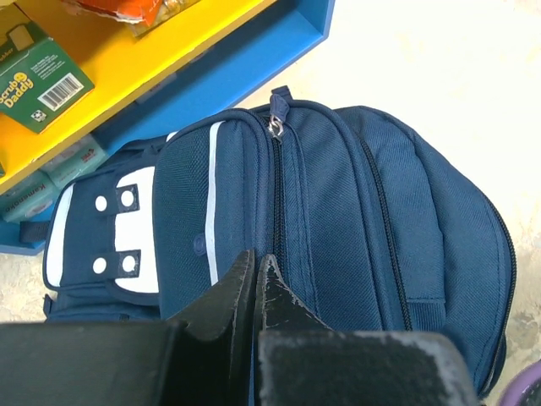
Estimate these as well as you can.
Now determine: the green box @ (38, 80) or the student bag @ (338, 229), which is farther from the camera?
Options: the student bag | the green box
the green box
How far is the spot at pixel (231, 79) from where the picture was taken?
Options: 17.8 centimeters | 28.8 centimeters | 46.6 centimeters
46.6 centimeters
The spot at pixel (208, 298) and the spot at pixel (331, 189): how much farther off is the second one?
Options: 5.2 centimeters | 7.3 centimeters
7.3 centimeters
Estimate how far the spot at pixel (46, 83) lies from the green box @ (38, 80) in the physical scene. Measure in cm.
0.7 centimeters.
Distance between the spot at pixel (527, 106) and the spot at pixel (331, 189) please
Options: 175.0 centimeters | 45.4 centimeters | 89.2 centimeters
45.4 centimeters
Between the student bag @ (338, 229) and the spot at pixel (418, 299), what's the distance?
Options: 0.5 centimeters | 2.3 centimeters | 1.1 centimeters | 5.1 centimeters
5.1 centimeters
Give an estimate of the distance between the spot at pixel (231, 79) and the spot at pixel (208, 298).
Options: 42.9 centimeters | 80.7 centimeters | 22.8 centimeters
42.9 centimeters
